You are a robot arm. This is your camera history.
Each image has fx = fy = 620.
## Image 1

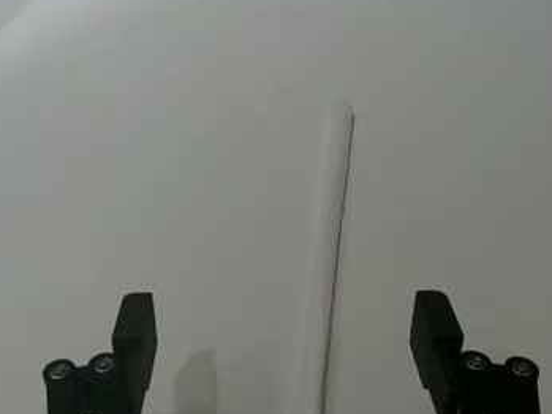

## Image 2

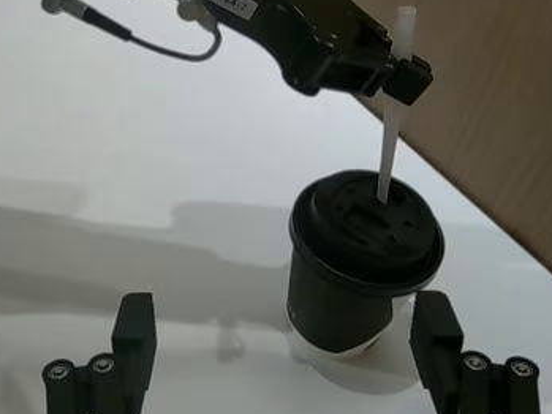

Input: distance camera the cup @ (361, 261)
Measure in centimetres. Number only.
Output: 34.4
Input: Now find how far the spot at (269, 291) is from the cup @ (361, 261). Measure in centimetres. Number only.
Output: 11.7
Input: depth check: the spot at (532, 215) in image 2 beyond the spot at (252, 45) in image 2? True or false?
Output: false
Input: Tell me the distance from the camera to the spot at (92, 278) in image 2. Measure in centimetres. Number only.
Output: 42.6
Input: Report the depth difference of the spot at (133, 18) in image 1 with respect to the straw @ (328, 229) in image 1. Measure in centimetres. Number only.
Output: 8.2
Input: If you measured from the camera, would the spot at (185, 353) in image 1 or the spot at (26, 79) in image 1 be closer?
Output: spot at (185, 353) in image 1
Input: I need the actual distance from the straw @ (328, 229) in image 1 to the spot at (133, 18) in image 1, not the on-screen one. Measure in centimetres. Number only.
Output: 17.1
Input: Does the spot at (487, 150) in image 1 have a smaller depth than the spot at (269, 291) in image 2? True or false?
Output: true
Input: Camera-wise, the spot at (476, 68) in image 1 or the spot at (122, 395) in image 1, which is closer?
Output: spot at (122, 395) in image 1
